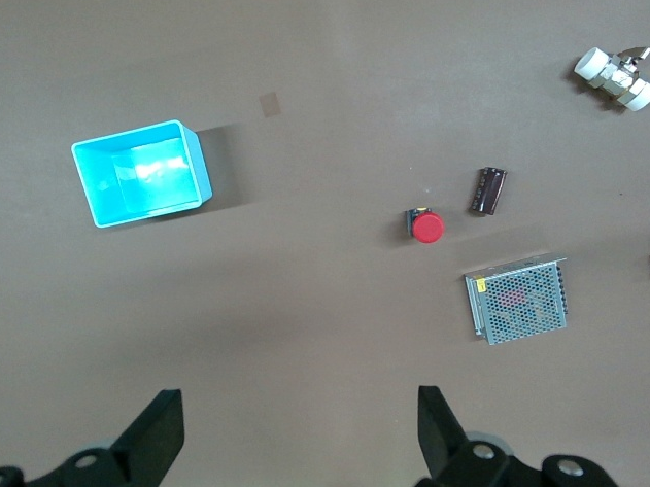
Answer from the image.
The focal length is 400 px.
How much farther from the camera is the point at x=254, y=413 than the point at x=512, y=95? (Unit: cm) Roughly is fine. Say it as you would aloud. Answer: Ten centimetres
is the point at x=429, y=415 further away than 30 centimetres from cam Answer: No
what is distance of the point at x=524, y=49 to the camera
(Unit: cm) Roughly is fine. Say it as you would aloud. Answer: Fifty-two centimetres
